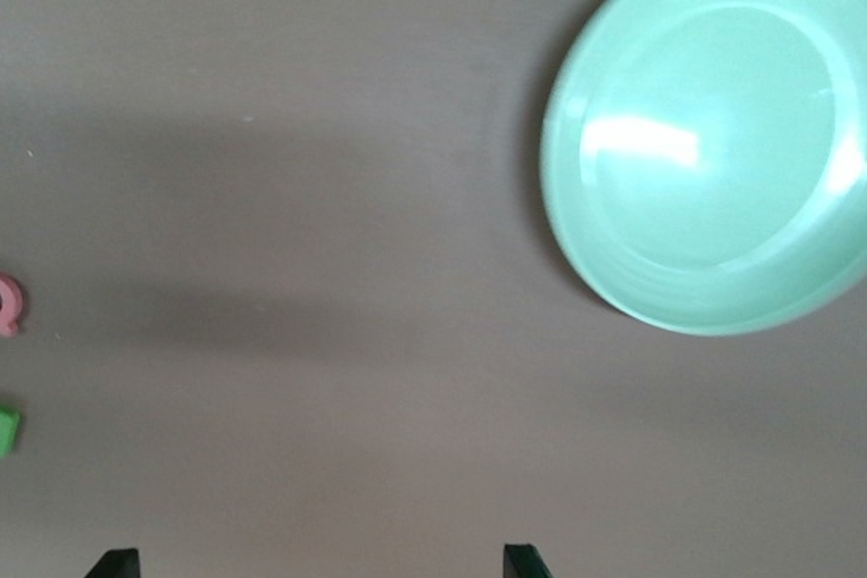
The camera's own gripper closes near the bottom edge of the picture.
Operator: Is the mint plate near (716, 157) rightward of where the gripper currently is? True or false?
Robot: true
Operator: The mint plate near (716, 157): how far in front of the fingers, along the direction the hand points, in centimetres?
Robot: Something like 17.9 centimetres.
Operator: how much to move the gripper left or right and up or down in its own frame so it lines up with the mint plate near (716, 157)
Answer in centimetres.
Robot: It's 20.3 centimetres right and 13.4 centimetres up.
